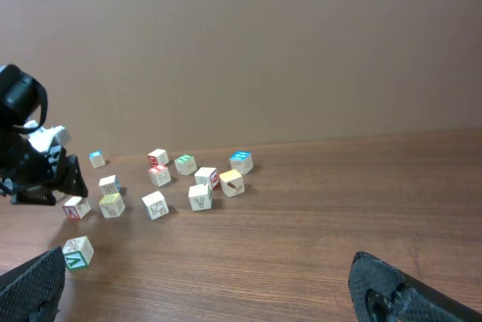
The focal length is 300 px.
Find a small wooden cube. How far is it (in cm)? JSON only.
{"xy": [77, 248], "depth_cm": 38.7}
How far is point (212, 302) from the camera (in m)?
0.302
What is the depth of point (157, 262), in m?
0.373
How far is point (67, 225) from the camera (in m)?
0.504
